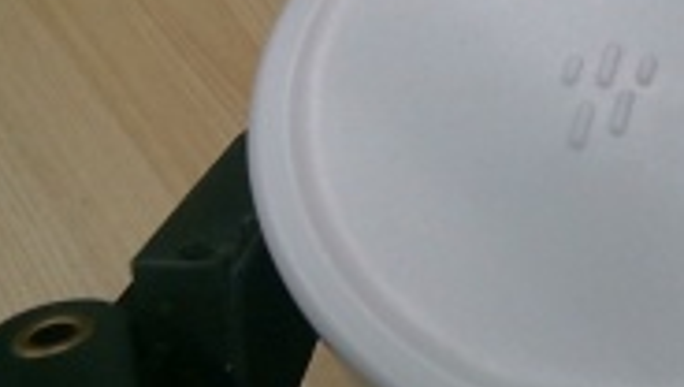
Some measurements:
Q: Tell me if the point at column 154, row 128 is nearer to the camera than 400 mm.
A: yes
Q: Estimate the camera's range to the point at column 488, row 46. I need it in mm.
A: 67 mm
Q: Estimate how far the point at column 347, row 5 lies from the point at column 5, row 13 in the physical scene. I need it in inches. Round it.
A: 9 in
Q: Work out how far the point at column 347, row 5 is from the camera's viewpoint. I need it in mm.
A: 70 mm
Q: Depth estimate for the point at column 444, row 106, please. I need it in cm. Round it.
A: 7 cm
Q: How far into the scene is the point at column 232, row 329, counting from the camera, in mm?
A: 73 mm
